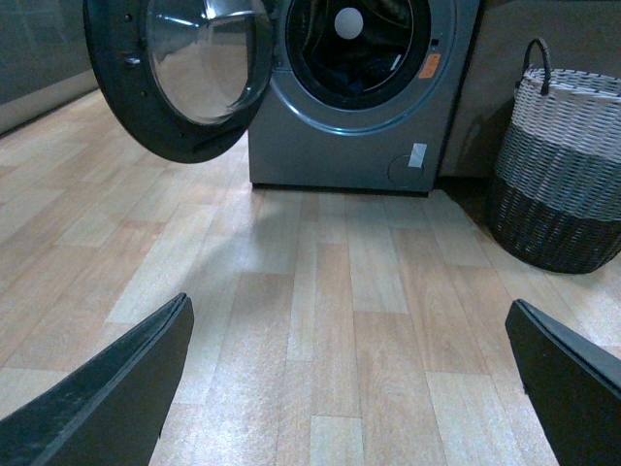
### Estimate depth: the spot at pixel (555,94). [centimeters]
Depth: 86.2 cm.

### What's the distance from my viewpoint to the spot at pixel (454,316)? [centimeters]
Depth: 85.1 cm.

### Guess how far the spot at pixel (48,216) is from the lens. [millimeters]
About 1066 mm from the camera.

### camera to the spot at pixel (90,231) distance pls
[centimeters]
Somewhere near 102.1 cm.

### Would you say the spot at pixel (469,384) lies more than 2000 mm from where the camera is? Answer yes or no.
No

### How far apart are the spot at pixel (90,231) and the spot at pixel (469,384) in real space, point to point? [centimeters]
Approximately 97.1 cm.

